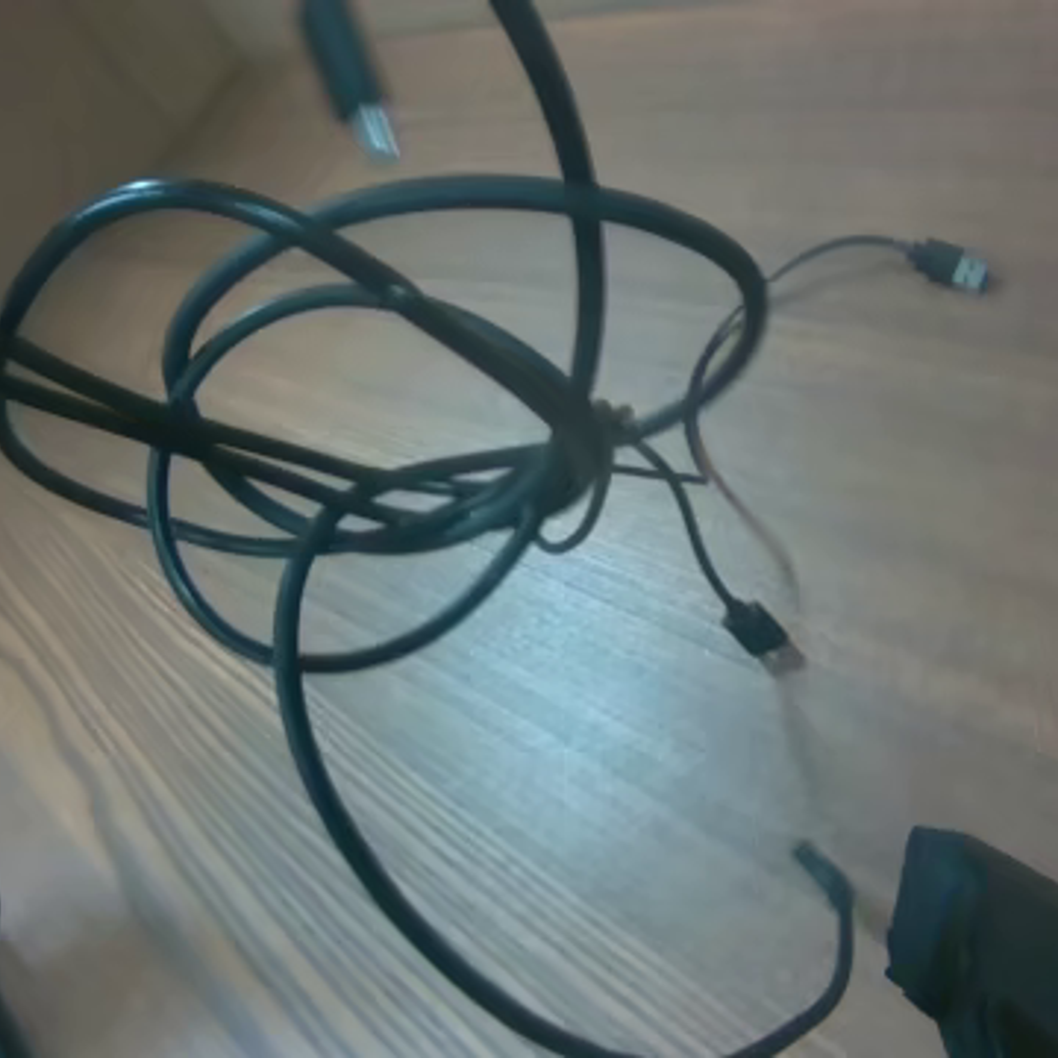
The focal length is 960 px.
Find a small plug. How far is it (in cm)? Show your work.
Location: (944, 263)
Edges: (906, 253), (988, 274)
Apparent size = sqrt((988 - 906)**2 + (274 - 253)**2) = 85 px
Actual size ~ 3.7 cm
Distance = focal length * actual size / apparent size = 960 * 3.7 / 85 = 41.8 cm
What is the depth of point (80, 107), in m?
0.931
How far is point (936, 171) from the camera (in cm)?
45.8
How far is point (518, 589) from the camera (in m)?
0.463
